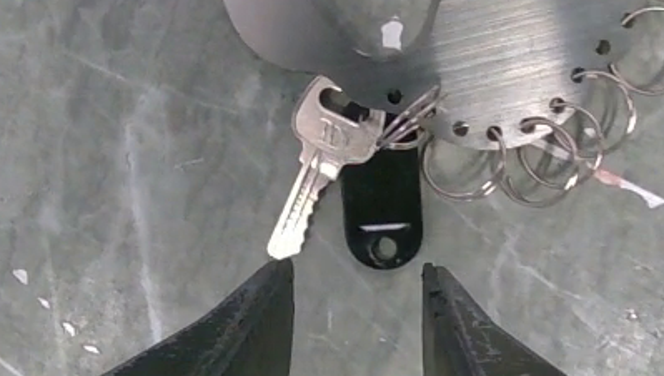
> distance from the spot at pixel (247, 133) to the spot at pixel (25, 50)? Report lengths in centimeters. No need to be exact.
7 centimeters
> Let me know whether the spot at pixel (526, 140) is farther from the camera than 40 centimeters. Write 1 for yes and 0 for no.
0
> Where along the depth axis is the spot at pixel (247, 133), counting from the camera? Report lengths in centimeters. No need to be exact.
20 centimeters
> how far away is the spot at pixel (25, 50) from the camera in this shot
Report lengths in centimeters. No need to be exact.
21 centimeters
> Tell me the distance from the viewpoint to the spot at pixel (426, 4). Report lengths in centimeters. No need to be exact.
20 centimeters
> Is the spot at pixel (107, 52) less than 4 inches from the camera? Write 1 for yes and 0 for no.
0
